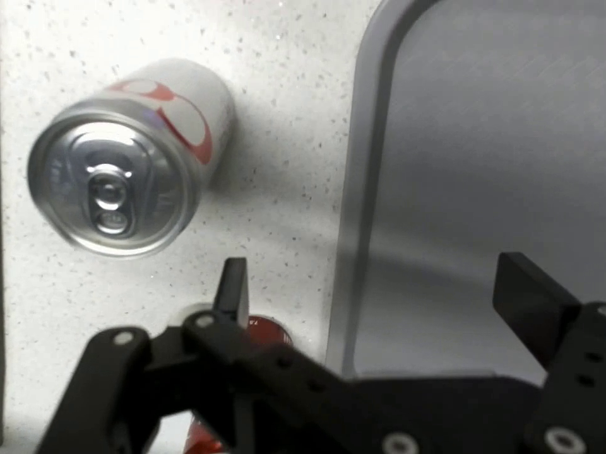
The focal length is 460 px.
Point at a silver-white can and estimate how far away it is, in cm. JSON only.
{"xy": [129, 164], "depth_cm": 15.0}
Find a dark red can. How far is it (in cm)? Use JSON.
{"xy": [268, 331], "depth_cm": 29.9}
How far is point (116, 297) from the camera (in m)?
0.307
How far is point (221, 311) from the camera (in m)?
0.120
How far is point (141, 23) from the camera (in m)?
0.226
